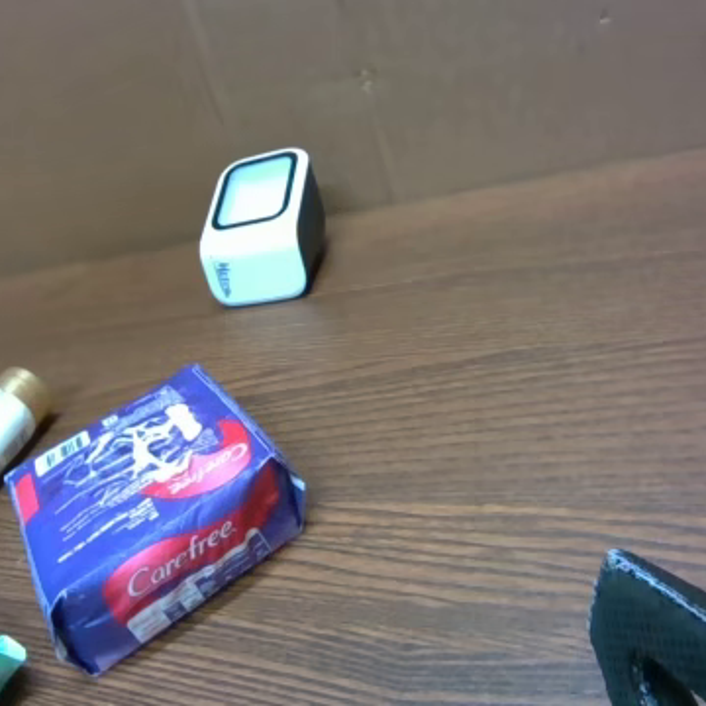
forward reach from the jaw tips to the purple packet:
0.17 m.
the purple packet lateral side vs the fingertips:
Left.
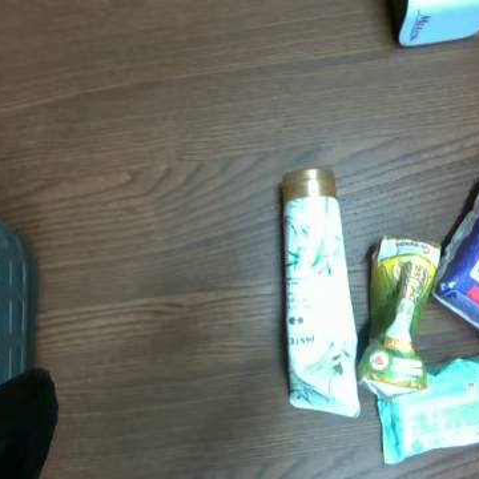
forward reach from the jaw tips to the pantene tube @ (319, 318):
0.22 m.
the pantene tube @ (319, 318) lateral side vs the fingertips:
Right.
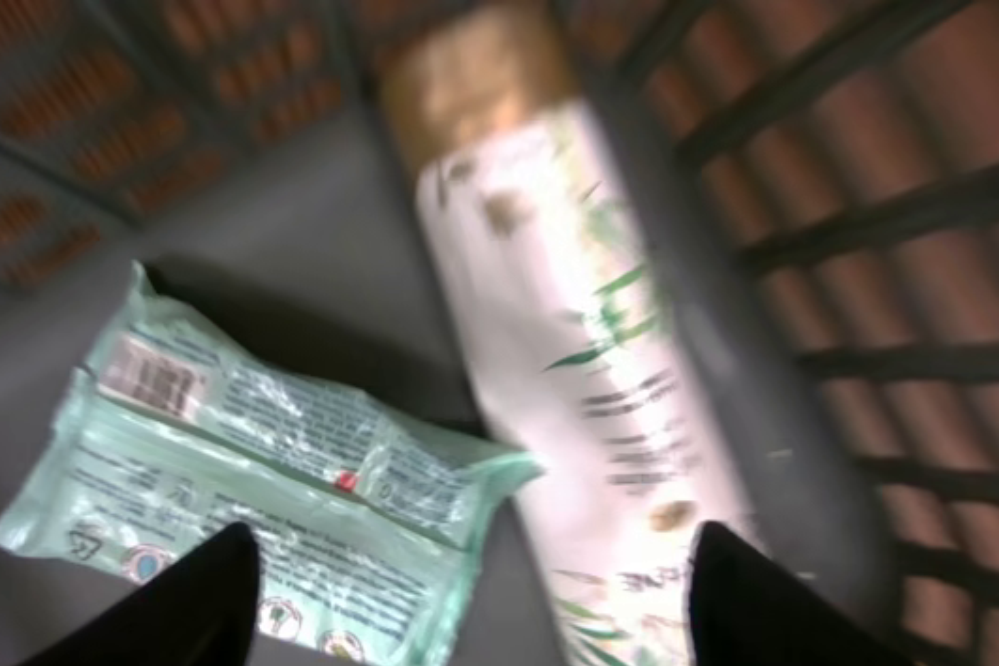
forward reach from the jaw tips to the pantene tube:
0.06 m.
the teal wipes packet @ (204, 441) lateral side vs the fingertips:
Left.
